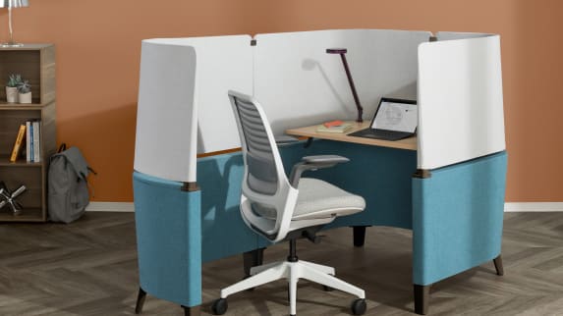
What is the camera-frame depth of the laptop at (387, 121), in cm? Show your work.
Opposite edges: (349, 135), (416, 101)
Physical span parallel to the image plane ≈ 40.0 cm
Span in pixels = √((416 − 349)² + (135 − 101)²) = 75 px
Focal length ≈ 960 px
Depth = focal length × physical span ÷ span in pixels = 960 × 40.0 ÷ 75 = 512.0 cm
